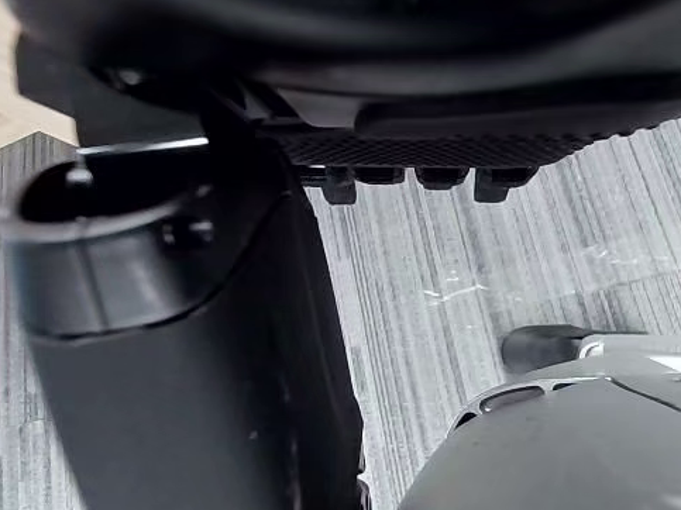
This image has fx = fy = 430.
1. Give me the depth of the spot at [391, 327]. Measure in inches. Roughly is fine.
24 inches.
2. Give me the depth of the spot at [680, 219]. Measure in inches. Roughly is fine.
20 inches.
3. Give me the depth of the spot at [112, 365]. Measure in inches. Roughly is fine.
2 inches.
